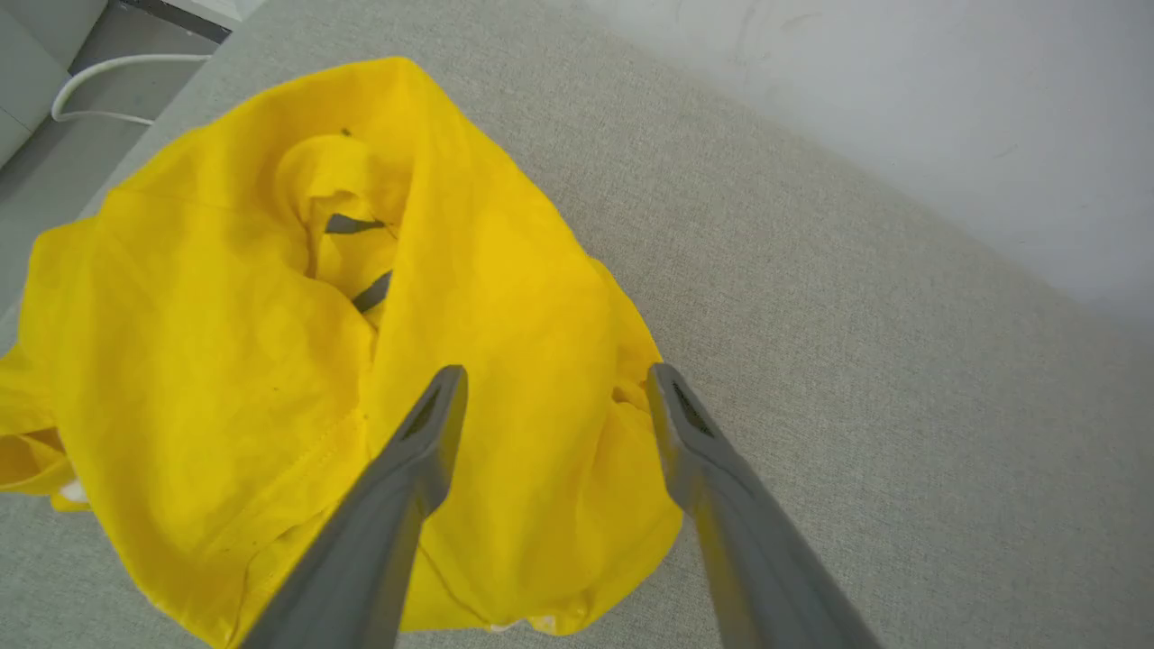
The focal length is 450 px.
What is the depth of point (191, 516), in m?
0.14
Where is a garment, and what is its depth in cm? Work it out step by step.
Location: (198, 330)
Endpoints: (135, 580), (563, 224)
Size in pixels = sqrt((563 - 135)^2 + (580 - 224)^2) = 557 px
Real size ≈ 18.3 cm
Depth = focal length * real size / size in pixels = 450 * 18.3 / 557 = 14.8 cm
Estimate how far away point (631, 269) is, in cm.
24.8
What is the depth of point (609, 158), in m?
0.28
